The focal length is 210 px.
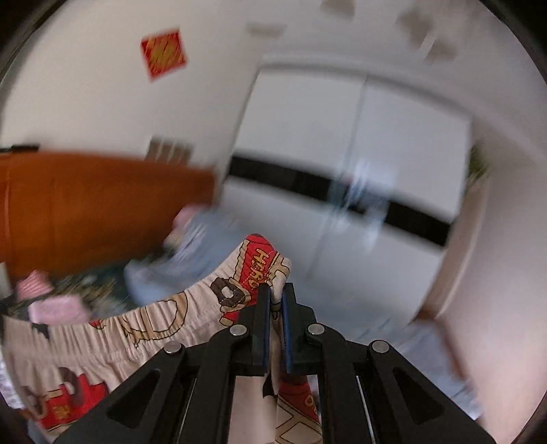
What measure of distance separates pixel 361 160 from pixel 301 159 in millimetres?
493

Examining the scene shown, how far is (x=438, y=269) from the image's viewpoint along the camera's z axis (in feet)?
4.170

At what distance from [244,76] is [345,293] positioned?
2.187 m

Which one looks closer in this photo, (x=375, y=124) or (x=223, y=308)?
(x=223, y=308)

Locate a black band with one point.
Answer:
(307, 180)

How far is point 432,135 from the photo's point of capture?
1.124 m

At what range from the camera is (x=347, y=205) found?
154.6 cm

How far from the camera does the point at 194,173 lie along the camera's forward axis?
4.863 feet

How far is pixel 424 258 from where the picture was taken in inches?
52.22

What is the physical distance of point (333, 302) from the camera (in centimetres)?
118.9

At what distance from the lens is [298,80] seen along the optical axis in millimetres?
1519

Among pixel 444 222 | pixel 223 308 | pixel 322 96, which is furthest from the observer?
pixel 322 96

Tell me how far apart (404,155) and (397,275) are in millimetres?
937

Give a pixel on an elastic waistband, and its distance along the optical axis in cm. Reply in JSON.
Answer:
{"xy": [164, 318], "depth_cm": 12.3}

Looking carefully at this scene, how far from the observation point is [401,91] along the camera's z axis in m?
1.152

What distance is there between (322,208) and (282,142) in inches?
26.09

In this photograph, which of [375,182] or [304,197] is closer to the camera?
[375,182]

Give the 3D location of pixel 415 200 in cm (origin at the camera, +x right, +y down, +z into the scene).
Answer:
(108.1, -25.4, 129.6)

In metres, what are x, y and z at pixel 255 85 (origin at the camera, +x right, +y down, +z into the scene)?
(-0.161, -1.485, 1.695)
